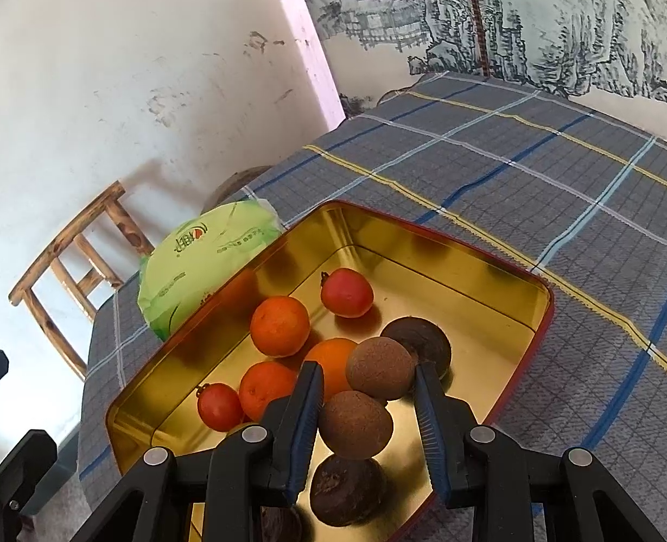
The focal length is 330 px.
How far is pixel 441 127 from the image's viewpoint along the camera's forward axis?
1.284 feet

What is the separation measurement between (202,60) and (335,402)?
0.946 meters

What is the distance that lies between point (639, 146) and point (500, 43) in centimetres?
36.1

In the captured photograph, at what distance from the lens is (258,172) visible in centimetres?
92.6

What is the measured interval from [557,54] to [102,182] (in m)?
1.066

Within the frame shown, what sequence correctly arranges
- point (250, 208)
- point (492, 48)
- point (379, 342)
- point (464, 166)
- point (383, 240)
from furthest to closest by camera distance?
point (492, 48) → point (464, 166) → point (250, 208) → point (383, 240) → point (379, 342)

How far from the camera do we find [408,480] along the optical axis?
0.480 feet

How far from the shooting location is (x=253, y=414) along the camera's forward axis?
17.4cm

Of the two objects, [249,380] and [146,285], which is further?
[146,285]

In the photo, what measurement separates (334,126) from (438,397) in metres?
1.100

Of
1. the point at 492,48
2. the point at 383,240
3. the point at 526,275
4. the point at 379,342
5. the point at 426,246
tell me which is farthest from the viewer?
the point at 492,48

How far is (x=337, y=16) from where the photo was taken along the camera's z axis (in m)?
0.687

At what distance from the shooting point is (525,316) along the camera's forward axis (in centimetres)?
17.3

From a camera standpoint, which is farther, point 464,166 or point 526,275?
point 464,166

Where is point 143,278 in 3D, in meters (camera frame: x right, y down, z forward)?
(-0.159, 0.005, 0.246)

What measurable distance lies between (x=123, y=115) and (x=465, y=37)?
823 mm

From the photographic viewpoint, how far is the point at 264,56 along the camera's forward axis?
81.8 cm

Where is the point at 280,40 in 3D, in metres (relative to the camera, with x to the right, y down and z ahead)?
(-0.173, -0.685, 0.817)

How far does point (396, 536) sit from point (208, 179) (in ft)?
3.184

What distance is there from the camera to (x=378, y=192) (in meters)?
0.325

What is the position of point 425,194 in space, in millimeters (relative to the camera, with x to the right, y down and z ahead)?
(85, -72, 301)

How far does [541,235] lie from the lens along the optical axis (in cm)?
22.5
